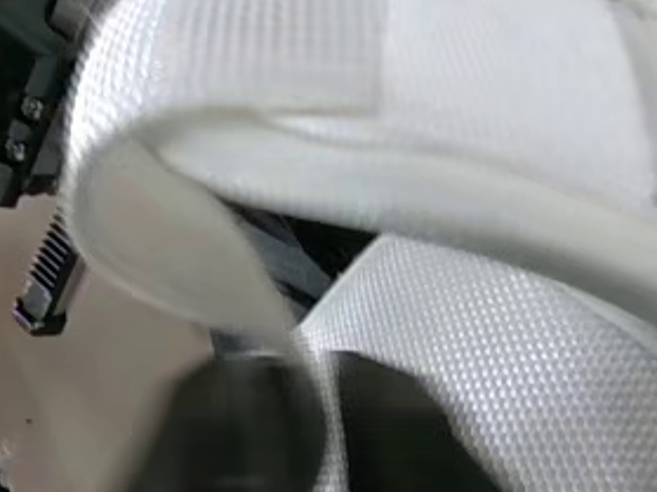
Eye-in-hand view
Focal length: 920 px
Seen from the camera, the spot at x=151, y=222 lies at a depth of 73mm.
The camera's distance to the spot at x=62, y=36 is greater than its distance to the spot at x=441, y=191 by 117mm.
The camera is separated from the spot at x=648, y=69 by 75mm.
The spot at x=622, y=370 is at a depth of 99mm.
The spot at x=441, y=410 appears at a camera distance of 81mm.
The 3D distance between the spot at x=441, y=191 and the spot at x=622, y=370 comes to 47mm.
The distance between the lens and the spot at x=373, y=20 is 68mm.
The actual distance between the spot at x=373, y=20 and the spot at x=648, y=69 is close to 23mm.
